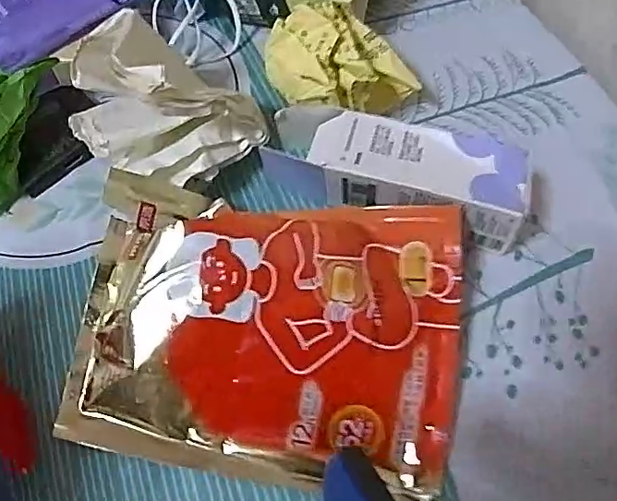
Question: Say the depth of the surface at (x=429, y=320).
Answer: 211 millimeters

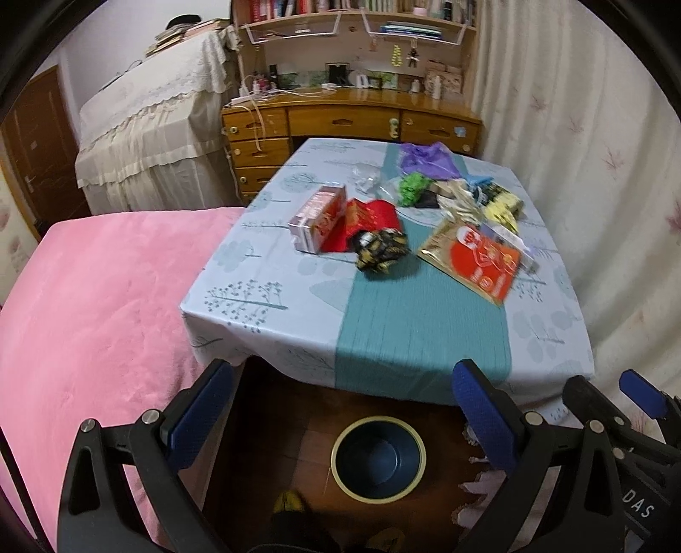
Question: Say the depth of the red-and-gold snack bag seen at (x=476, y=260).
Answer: 358 millimeters

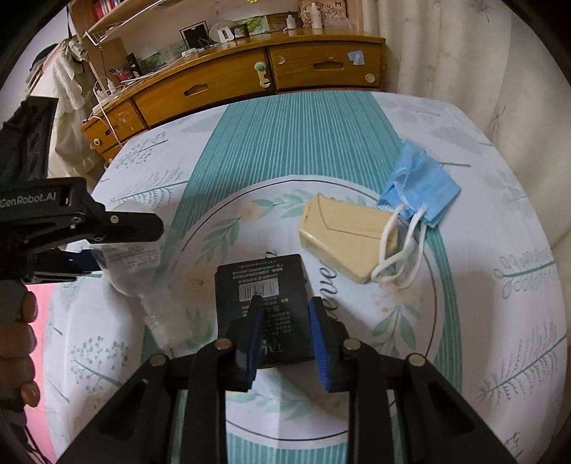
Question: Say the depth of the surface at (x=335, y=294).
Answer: 131 millimeters

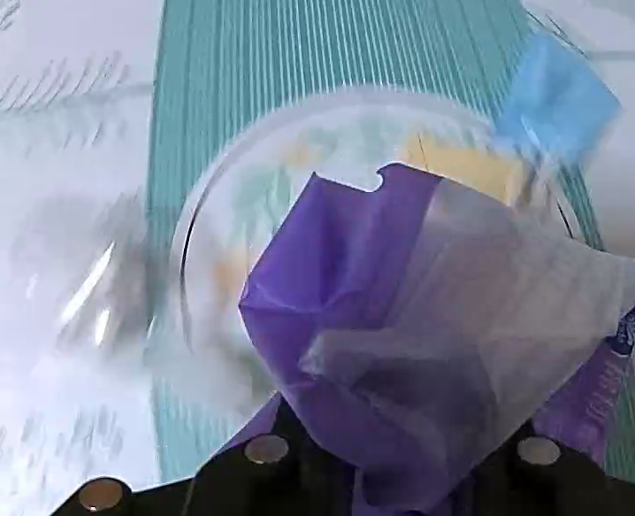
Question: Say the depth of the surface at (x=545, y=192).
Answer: 257 millimeters

